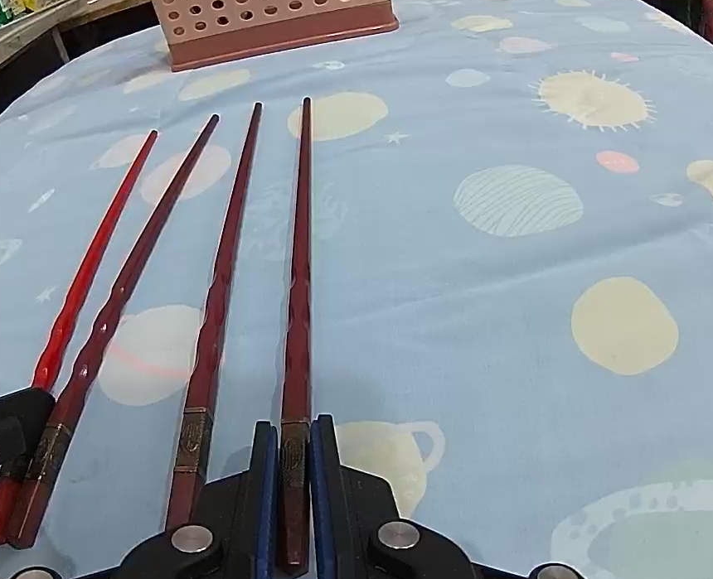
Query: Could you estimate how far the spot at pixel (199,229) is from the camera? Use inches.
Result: 8.0 inches
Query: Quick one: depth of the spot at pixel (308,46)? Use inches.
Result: 13.7 inches
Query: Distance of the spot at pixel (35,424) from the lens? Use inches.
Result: 5.1 inches
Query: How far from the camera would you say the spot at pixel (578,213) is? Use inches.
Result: 7.0 inches
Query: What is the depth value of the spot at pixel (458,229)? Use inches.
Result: 7.1 inches
